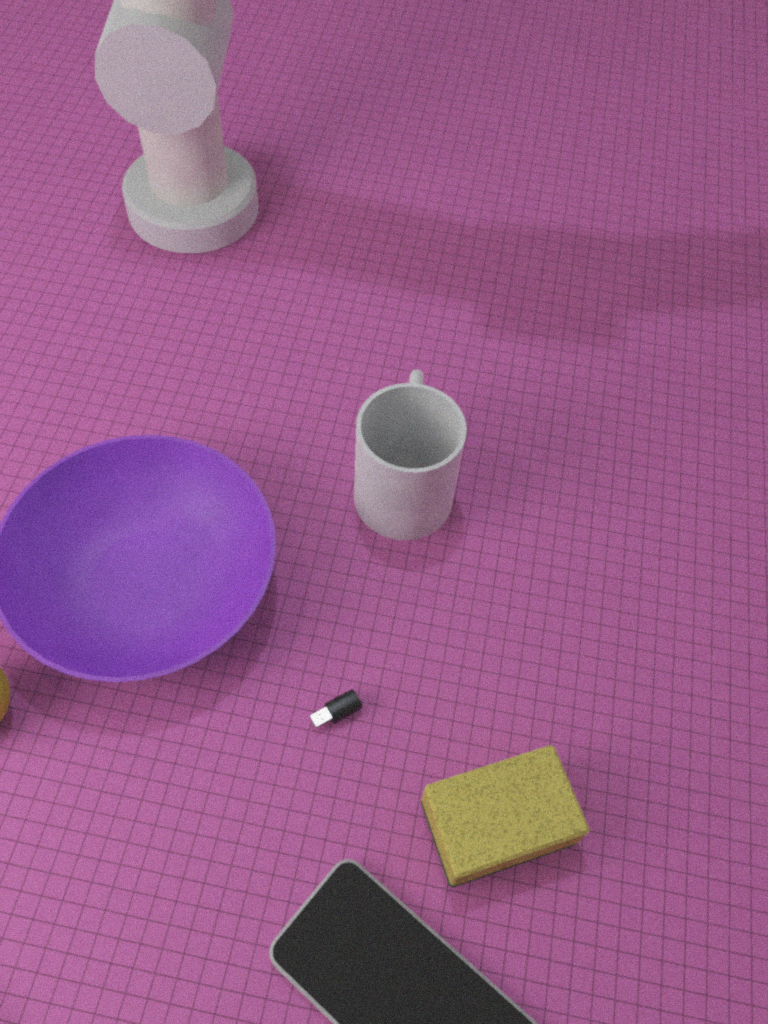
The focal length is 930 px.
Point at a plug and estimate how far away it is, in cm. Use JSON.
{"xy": [337, 709], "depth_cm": 61.0}
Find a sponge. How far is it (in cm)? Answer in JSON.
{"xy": [502, 815], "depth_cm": 55.8}
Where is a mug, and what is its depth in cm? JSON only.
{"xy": [407, 441], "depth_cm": 71.1}
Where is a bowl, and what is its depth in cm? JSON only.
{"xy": [134, 558], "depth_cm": 67.2}
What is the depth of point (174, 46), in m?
0.677
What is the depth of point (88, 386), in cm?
75.6
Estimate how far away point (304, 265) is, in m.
0.838
